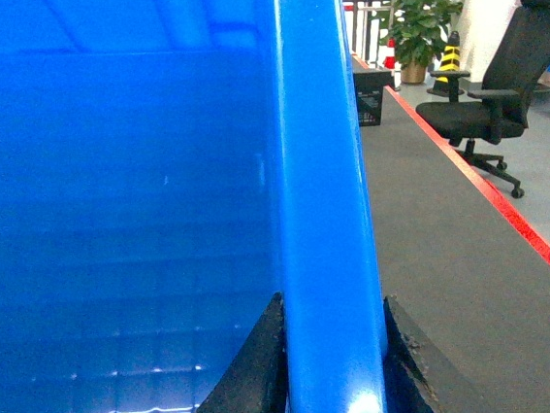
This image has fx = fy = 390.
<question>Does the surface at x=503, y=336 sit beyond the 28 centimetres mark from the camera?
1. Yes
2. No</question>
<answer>1. Yes</answer>
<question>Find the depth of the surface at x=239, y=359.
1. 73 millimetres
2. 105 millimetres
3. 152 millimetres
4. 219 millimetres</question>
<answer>1. 73 millimetres</answer>
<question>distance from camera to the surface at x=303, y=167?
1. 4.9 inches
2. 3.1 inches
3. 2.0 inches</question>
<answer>2. 3.1 inches</answer>
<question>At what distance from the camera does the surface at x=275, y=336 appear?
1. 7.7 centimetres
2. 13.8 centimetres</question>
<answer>1. 7.7 centimetres</answer>
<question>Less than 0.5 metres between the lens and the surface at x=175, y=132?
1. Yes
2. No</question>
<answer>1. Yes</answer>
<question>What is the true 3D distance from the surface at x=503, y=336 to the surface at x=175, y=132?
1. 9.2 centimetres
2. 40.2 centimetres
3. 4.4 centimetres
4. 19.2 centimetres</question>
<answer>2. 40.2 centimetres</answer>
